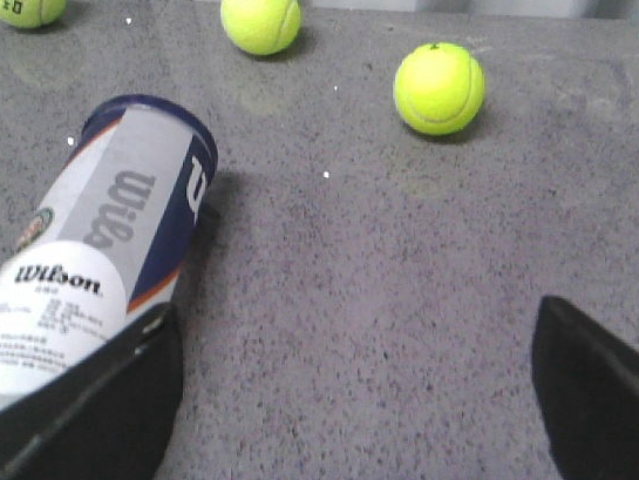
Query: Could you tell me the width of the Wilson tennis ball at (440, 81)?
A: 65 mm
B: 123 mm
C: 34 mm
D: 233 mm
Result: A: 65 mm
